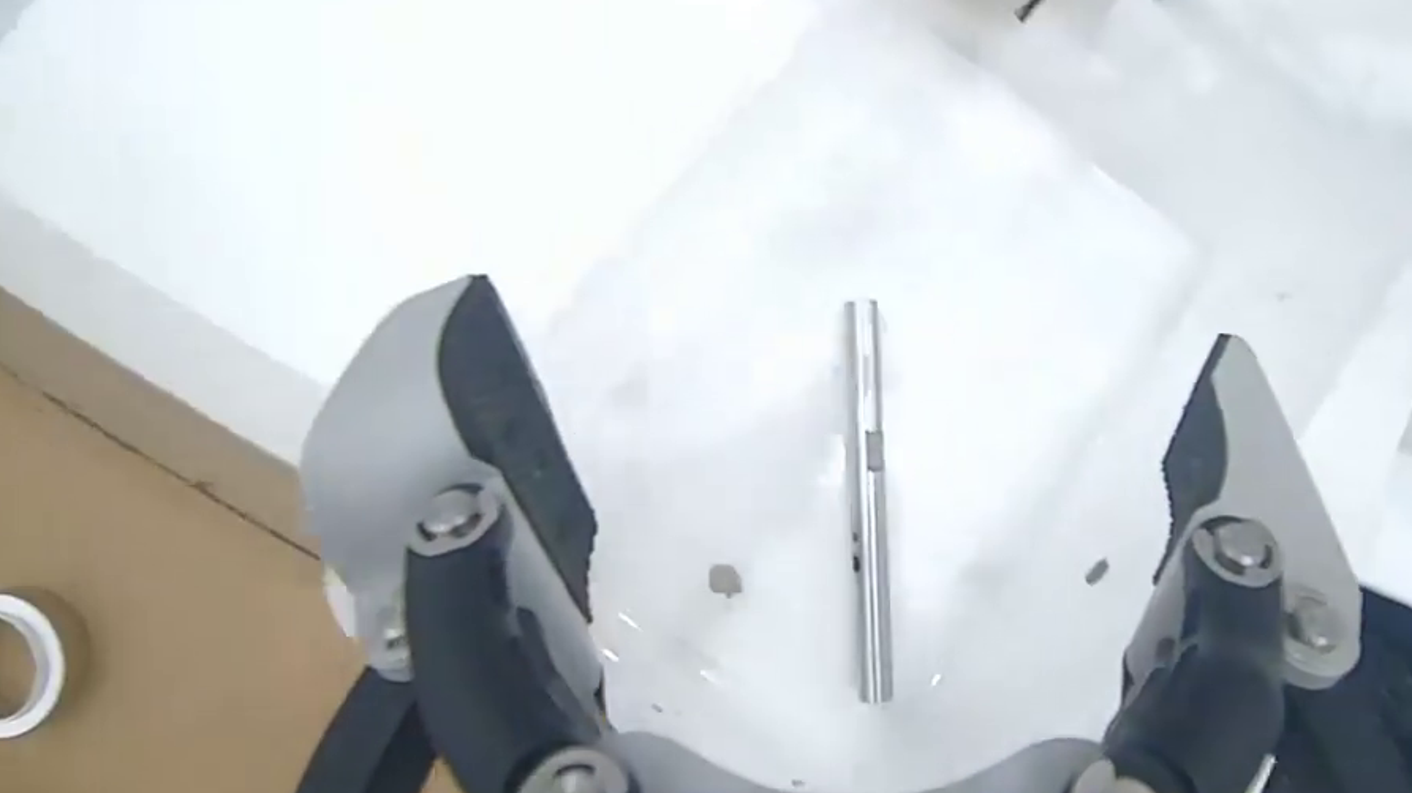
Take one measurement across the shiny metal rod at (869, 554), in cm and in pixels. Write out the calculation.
Actual span ≈ 15.8 cm
Opposite edges: (860, 300), (875, 703)
Apparent span = √((875 - 860)² + (703 - 300)²) = 403 px
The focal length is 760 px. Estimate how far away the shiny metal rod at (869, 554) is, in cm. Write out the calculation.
Depth = focal length · actual span / apparent span = 760 · 15.8 / 403 = 29.8 cm
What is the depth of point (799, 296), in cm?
31.1
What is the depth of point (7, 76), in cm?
27.6
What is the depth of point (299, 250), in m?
0.287
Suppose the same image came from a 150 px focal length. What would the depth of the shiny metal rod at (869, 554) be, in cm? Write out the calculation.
Depth = focal length · actual span / apparent span = 150 · 15.8 / 403 = 5.9 cm
